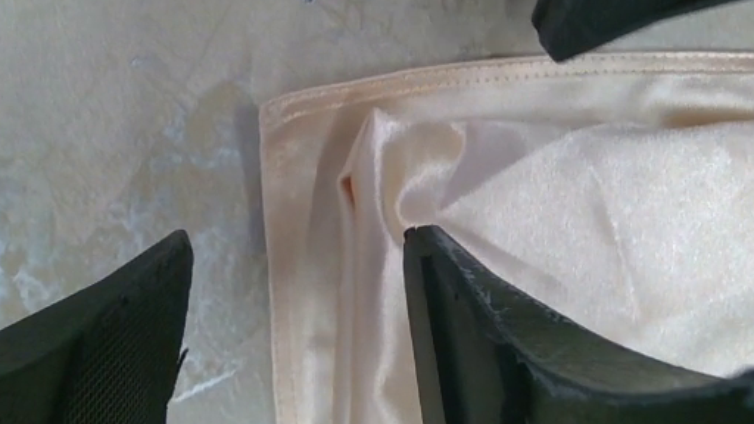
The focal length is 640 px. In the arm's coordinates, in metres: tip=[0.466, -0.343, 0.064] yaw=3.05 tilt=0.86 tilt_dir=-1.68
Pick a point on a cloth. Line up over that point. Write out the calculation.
Cloth: pixel (701, 195)
Spot straight below the gripper: (312, 220)
Offset right in the picture ≈ 0.121 m
Offset up in the picture ≈ 0.007 m
Picture right, in the arm's axes = (cos(yaw), sin(yaw)) = (cos(3.05), sin(3.05)) = (-0.996, 0.091)
Picture up, in the arm's axes = (-sin(yaw), cos(yaw)) = (-0.091, -0.996)
Move = offset right × picture right + offset up × picture up = 0.121 × (-0.996, 0.091) + 0.007 × (-0.091, -0.996) = (-0.121, 0.004) m
Goal = tip + move = (0.466, -0.343) + (-0.121, 0.004) = (0.345, -0.339) m
Distance to move = √((-0.121)² + 0.004²) = 0.121 m
Lined up before the move (within 0.02 m)? 0.121 ≥ 0.02, so no
